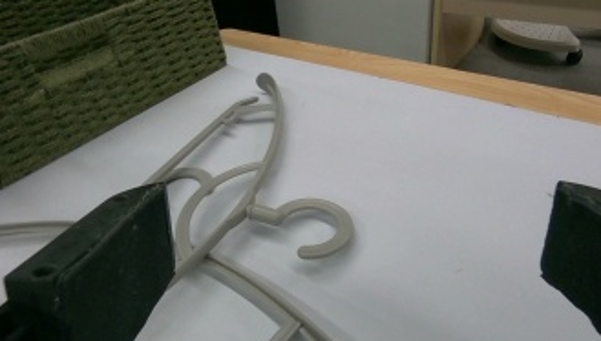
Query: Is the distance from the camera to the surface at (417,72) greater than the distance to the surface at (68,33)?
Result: yep
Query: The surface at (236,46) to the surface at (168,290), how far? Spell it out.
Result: forty-eight centimetres
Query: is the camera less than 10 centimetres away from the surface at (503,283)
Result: nope
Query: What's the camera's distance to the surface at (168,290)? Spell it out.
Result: twenty-nine centimetres
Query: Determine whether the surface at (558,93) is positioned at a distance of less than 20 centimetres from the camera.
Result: nope
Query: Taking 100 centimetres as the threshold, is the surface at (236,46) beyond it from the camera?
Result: nope
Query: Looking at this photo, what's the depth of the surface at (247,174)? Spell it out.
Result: thirty-eight centimetres
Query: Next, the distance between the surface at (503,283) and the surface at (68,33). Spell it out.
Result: forty-six centimetres
